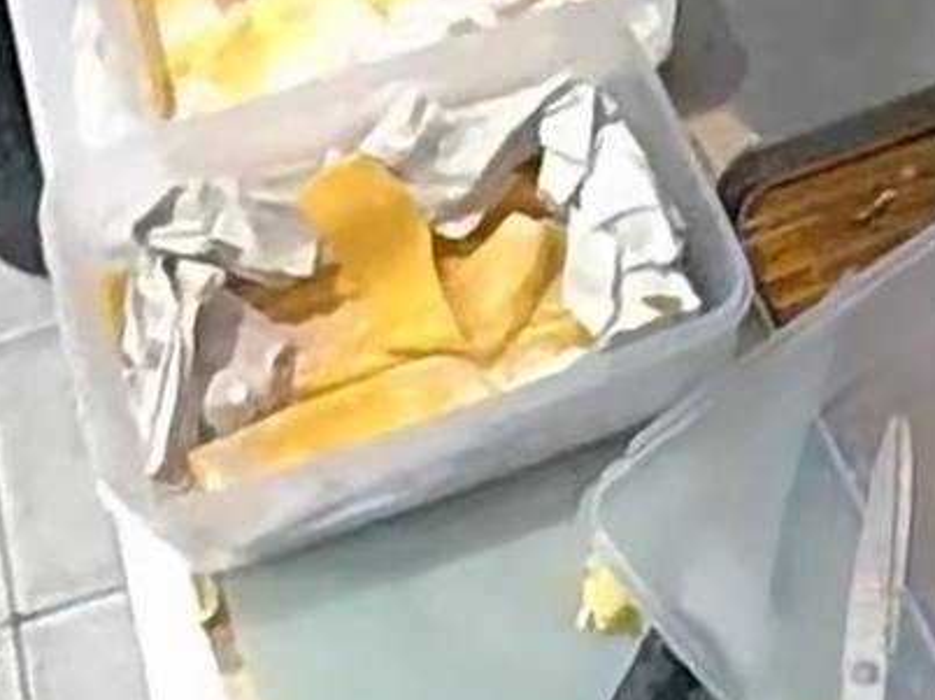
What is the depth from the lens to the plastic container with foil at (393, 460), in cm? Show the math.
Edges: (74, 395), (724, 209)
Actual size parallel to the image plane ≈ 26.2 cm
Apparent size = √((724 − 74)² + (395 − 209)²) = 676 px
Focal length ≈ 1810 px
Depth = focal length × actual size / apparent size = 1810 × 26.2 / 676 = 70.2 cm
